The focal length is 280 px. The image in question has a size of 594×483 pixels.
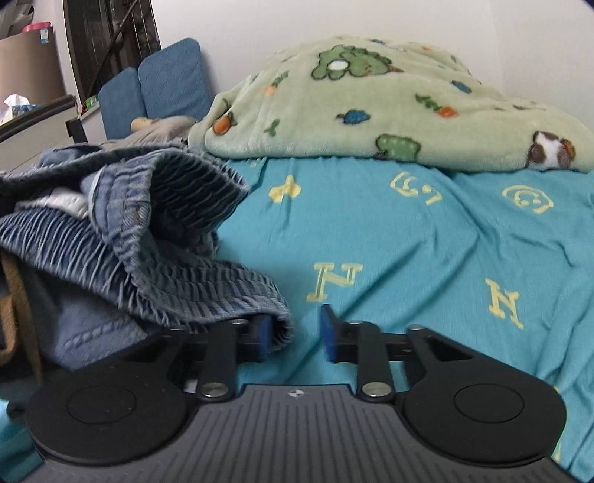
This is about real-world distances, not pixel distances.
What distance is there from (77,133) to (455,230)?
2.813 feet

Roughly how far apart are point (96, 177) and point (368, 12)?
1.111 meters

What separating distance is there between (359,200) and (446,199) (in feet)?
0.353

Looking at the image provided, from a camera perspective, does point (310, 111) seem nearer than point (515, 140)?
No

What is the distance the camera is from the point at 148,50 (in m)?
1.025

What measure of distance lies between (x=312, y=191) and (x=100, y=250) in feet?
0.932

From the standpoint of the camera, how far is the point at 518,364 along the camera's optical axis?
12.5 cm

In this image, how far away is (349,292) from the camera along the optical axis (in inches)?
7.51

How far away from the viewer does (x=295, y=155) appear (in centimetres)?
47.9

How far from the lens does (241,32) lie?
881 millimetres

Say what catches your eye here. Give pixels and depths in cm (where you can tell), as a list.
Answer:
- jeans (149,230)
- teal bed sheet (408,242): 22.9 cm

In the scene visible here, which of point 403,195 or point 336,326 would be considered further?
point 403,195

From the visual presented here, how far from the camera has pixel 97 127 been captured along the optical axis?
124.8 centimetres

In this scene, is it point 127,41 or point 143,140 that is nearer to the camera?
point 143,140

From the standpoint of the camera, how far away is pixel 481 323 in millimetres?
156

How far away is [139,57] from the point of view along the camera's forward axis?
3.530ft

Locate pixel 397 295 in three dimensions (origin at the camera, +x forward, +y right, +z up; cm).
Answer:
(18.1, 6.9, -3.7)

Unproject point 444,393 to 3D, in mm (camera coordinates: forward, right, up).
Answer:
(51, 34, -35)
